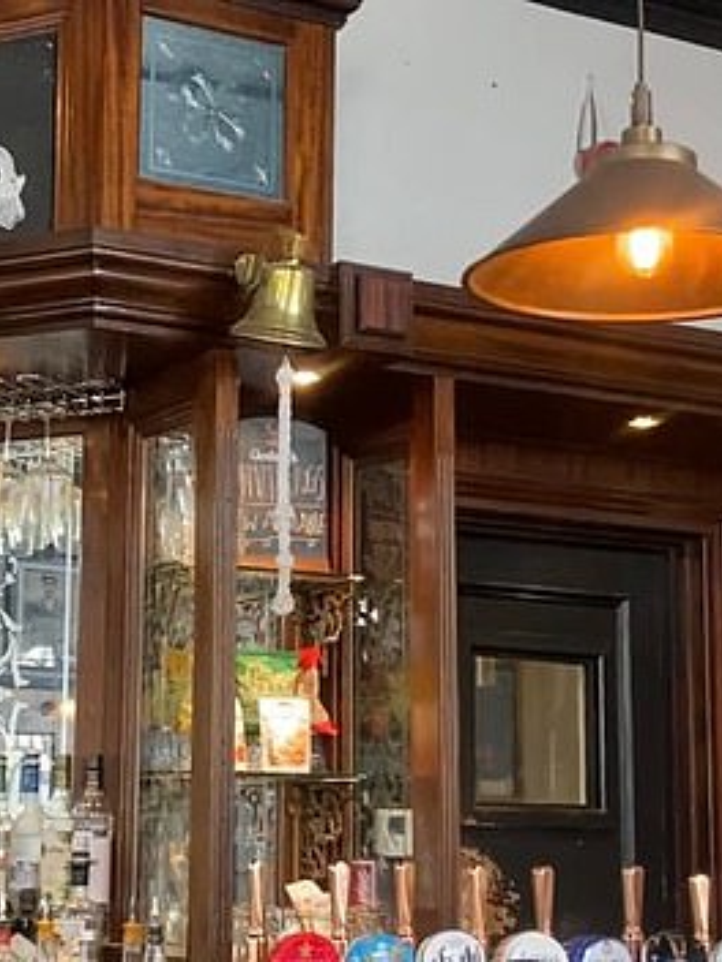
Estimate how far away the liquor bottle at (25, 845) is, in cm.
352.3
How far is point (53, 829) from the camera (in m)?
3.498
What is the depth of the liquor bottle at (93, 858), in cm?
345.5
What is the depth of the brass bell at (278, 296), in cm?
319.5
